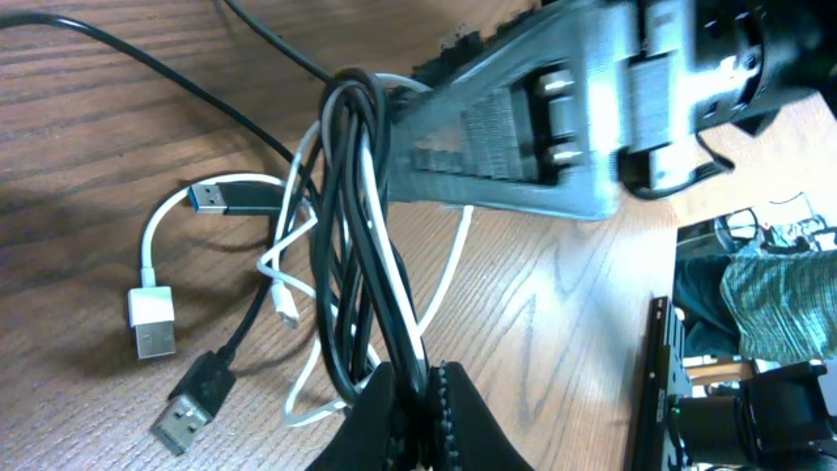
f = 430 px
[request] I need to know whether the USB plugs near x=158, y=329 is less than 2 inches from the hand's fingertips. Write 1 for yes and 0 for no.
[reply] 0
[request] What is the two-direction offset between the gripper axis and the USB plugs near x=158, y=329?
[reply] 3.9 inches left; 1.2 inches down
